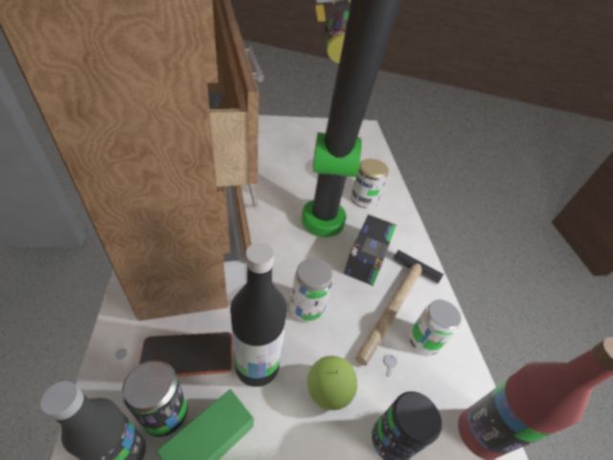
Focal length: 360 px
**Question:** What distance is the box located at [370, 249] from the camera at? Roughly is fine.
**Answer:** 722 mm

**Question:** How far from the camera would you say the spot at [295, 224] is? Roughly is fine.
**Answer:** 851 mm

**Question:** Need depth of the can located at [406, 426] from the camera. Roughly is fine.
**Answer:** 455 mm

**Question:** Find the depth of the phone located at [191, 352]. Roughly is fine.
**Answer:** 605 mm

